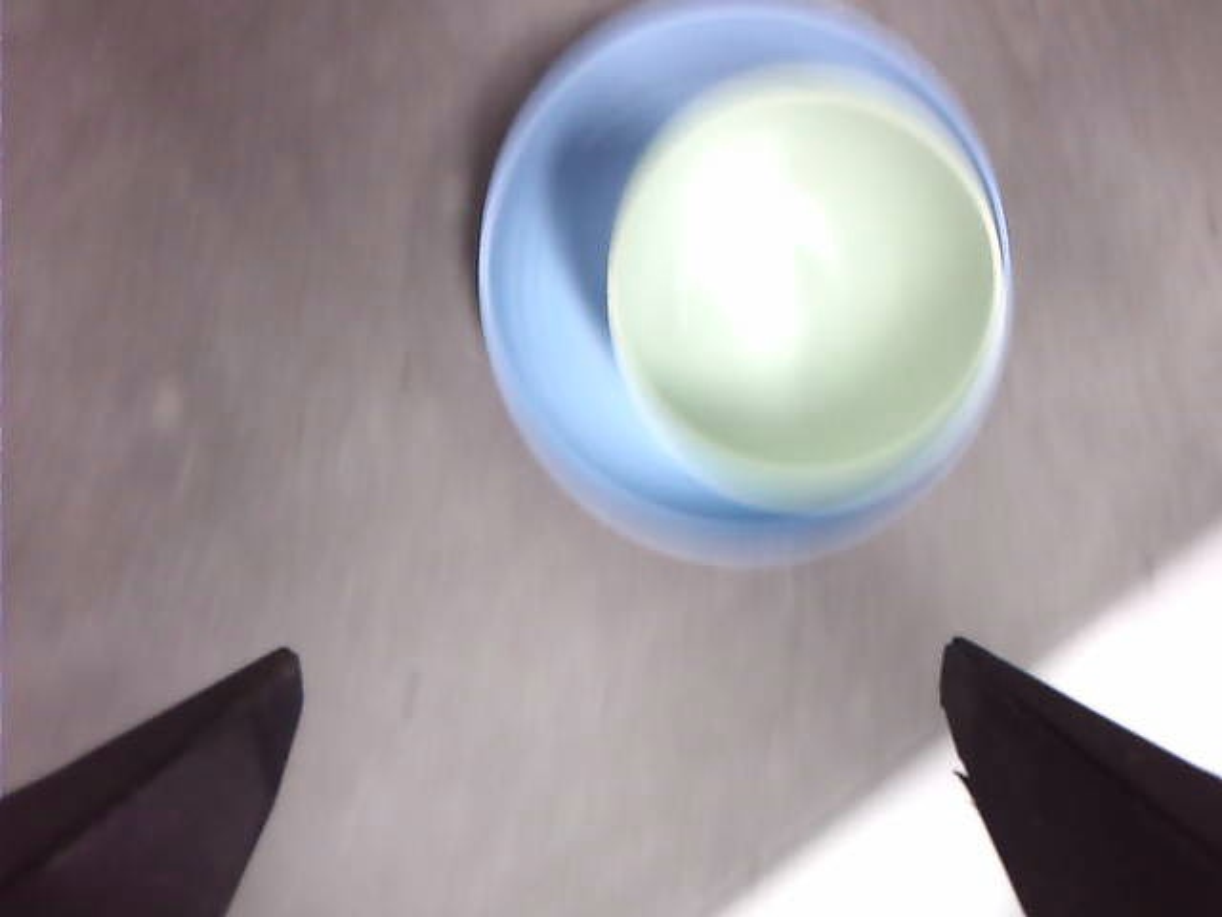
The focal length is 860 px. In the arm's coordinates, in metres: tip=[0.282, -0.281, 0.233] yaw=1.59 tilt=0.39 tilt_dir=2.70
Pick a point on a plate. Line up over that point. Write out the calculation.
Plate: pixel (545, 287)
Going straight down, the gripper lands at: (530, 534)
Error right in the picture ≈ 0.005 m
Error up in the picture ≈ 0.091 m
Picture right, in the arm's axes = (cos(yaw), sin(yaw)) = (cos(1.59), sin(1.59)) = (-0.019, 1.000)
Picture up, in the arm's axes = (-sin(yaw), cos(yaw)) = (-1.000, -0.019)
Move = error right × picture right + error up × picture up = 0.005 × (-0.019, 1.000) + 0.091 × (-1.000, -0.019) = (-0.091, 0.003) m
New position = tip + move = (0.282, -0.281) + (-0.091, 0.003) = (0.191, -0.278) m
Length of the move = √((-0.091)² + 0.003²) = 0.091 m
Lined up already (within 0.02 m)? 0.091 ≥ 0.02, so no
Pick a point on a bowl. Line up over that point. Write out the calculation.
Bowl: pixel (806, 279)
Going straight down, the gripper lands at: (530, 534)
Error right in the picture ≈ 0.106 m
Error up in the picture ≈ 0.096 m
Picture right, in the arm's axes = (cos(yaw), sin(yaw)) = (cos(1.59), sin(1.59)) = (-0.019, 1.000)
Picture up, in the arm's axes = (-sin(yaw), cos(yaw)) = (-1.000, -0.019)
Move = error right × picture right + error up × picture up = 0.106 × (-0.019, 1.000) + 0.096 × (-1.000, -0.019) = (-0.098, 0.104) m
New position = tip + move = (0.282, -0.281) + (-0.098, 0.104) = (0.184, -0.177) m
Length of the move = √((-0.098)² + 0.104²) = 0.143 m
Lined up already (within 0.02 m)? 0.143 ≥ 0.02, so no
